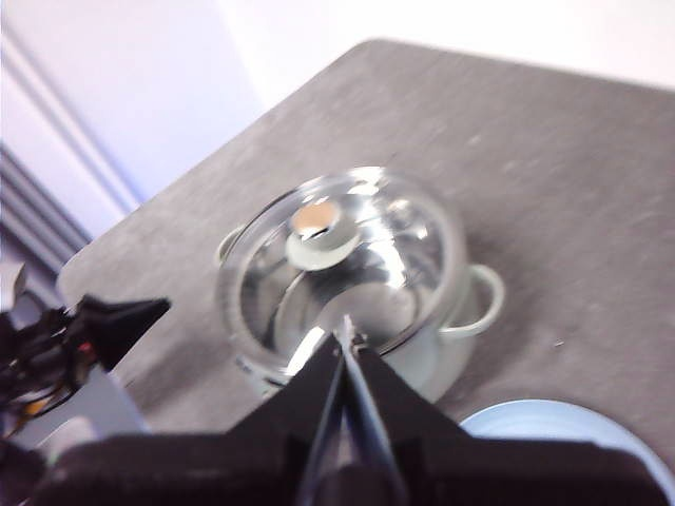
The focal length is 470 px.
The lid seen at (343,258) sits 15.7 in from the camera.
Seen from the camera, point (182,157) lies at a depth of 59.6 in.
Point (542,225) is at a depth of 22.4 in.
